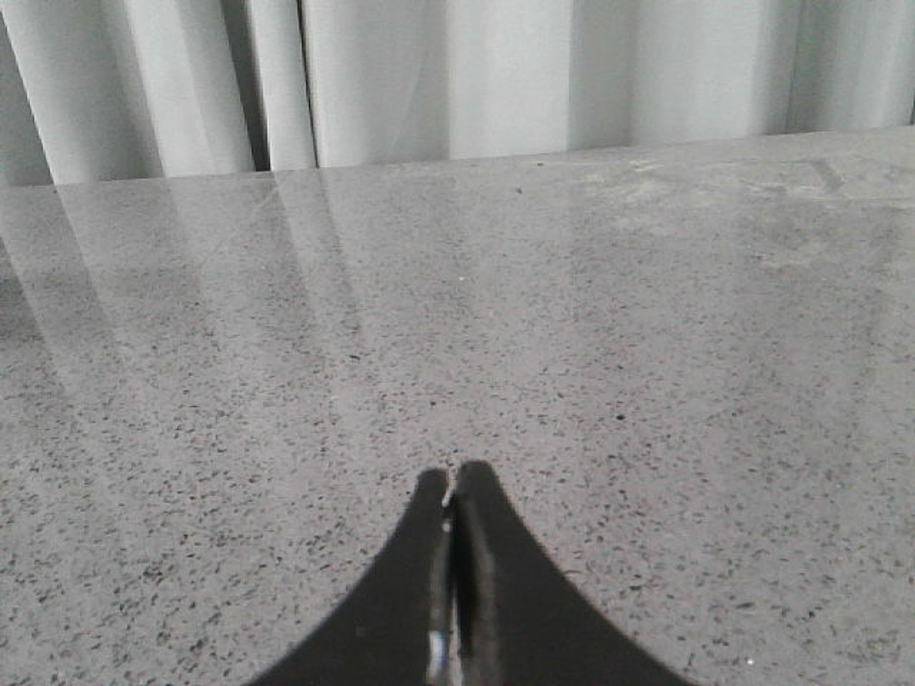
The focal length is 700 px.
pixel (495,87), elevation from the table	5.8 cm
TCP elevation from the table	7.7 cm
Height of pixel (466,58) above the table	8.3 cm
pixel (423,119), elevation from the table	3.4 cm
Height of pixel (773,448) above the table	0.0 cm
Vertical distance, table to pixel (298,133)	3.2 cm
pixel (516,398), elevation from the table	0.0 cm
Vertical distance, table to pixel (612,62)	6.9 cm
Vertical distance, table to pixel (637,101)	3.4 cm
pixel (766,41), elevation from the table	7.8 cm
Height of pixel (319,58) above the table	9.4 cm
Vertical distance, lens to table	15.9 cm
